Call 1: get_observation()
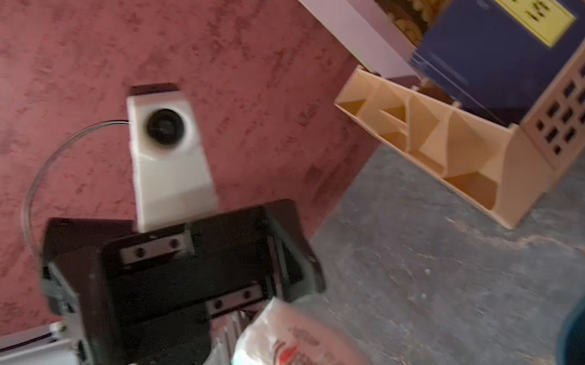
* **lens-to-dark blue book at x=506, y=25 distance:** 14.2in
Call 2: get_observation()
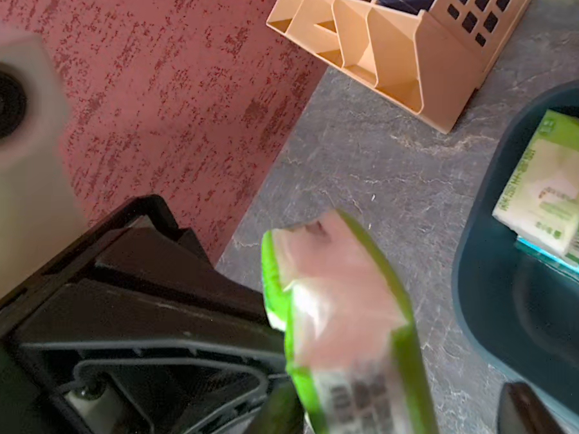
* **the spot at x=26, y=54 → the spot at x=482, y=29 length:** 13.1in
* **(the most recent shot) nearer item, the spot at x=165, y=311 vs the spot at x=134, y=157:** the spot at x=165, y=311
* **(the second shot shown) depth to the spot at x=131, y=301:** 5.7in
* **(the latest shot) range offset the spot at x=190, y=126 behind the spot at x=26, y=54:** 21.1in
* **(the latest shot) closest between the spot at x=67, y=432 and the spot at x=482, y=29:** the spot at x=67, y=432
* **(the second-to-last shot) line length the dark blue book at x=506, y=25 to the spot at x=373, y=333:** 13.9in
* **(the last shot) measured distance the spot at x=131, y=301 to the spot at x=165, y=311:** 0.4in
